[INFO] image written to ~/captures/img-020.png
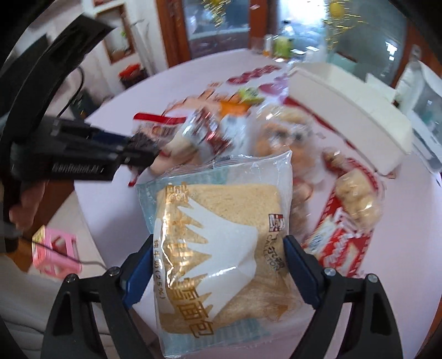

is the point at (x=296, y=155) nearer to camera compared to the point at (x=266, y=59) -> Yes
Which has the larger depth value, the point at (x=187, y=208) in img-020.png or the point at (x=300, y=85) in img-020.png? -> Looks like the point at (x=300, y=85) in img-020.png.
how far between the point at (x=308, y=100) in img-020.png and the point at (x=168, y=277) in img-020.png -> Somewhere around 0.384m.
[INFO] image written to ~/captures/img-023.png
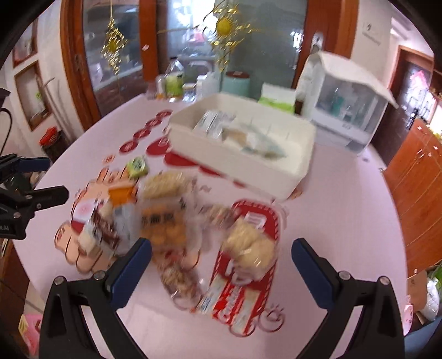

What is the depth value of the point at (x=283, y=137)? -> Somewhere near 0.456m.
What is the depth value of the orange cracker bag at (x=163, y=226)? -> Roughly 0.231m from the viewpoint.
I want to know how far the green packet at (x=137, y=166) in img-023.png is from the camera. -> I'd say 0.340m.
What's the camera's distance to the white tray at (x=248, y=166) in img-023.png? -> 0.294m from the camera.
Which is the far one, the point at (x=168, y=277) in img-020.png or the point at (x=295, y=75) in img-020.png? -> The point at (x=295, y=75) in img-020.png.
